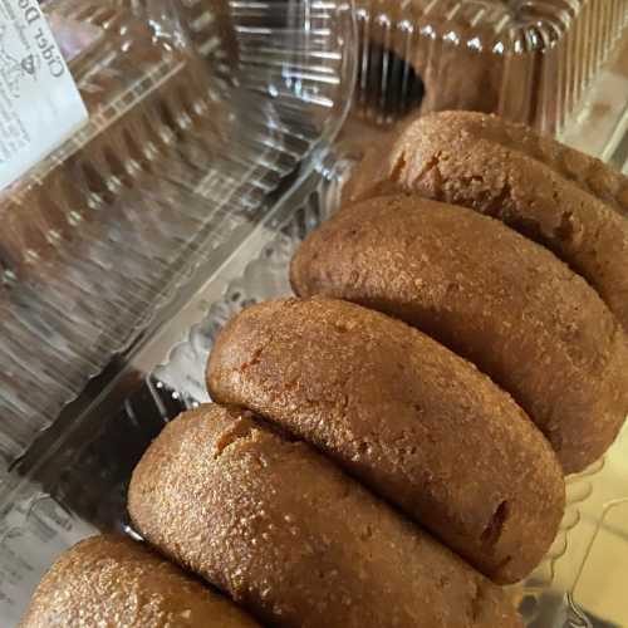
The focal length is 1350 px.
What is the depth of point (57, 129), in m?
0.35
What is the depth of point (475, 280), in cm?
28.3
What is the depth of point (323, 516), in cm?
25.0
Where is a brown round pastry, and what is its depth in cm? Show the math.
Position in the image: (401, 422)
Endpoints: (238, 317), (557, 528)
Apparent span = sqrt((557 - 238)**2 + (528 - 317)**2) = 382 px
Actual span ~ 7.5 cm
Distance = focal length * actual span / apparent span = 1350 * 7.5 / 382 = 26.5 cm
